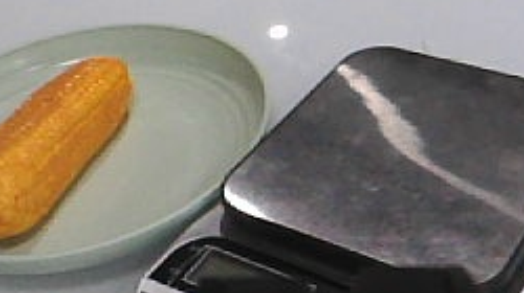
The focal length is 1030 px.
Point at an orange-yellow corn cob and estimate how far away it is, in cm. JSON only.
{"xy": [38, 145], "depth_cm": 49.3}
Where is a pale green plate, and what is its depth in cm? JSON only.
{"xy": [193, 137], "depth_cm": 54.1}
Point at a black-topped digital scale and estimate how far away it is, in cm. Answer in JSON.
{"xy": [418, 162], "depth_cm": 45.3}
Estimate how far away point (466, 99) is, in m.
0.49
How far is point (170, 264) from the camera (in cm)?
43.7
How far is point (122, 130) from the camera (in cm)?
55.3
